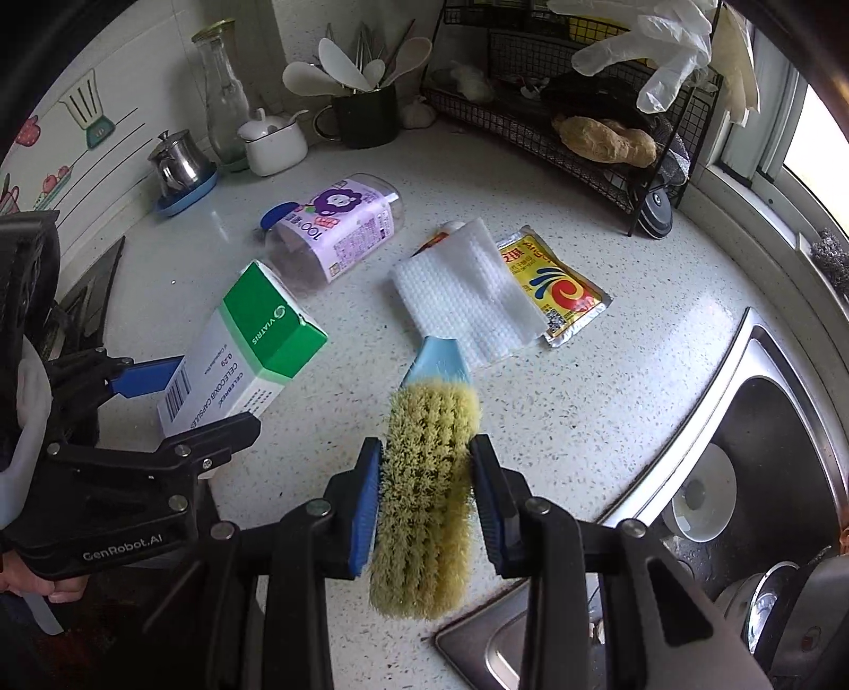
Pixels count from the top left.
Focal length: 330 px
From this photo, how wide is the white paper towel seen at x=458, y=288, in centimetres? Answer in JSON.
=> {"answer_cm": 7.1}
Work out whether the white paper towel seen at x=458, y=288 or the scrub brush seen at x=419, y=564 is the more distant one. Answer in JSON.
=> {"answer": "white paper towel"}
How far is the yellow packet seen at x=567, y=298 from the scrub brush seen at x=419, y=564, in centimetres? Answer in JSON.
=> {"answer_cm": 19.3}
